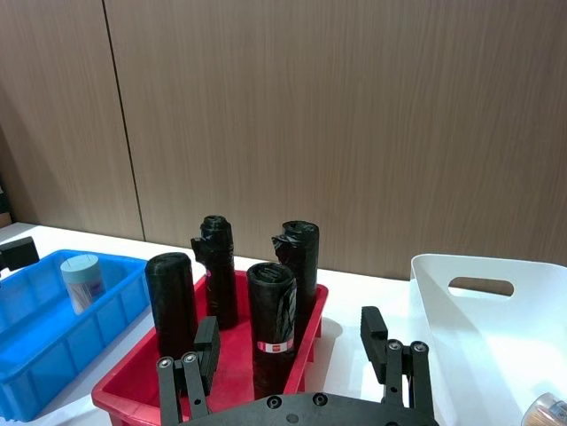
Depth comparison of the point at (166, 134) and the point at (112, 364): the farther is the point at (166, 134).
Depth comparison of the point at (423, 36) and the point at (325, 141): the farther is the point at (325, 141).
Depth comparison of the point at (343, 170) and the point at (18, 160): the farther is the point at (18, 160).
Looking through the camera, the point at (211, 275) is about 455 mm away.
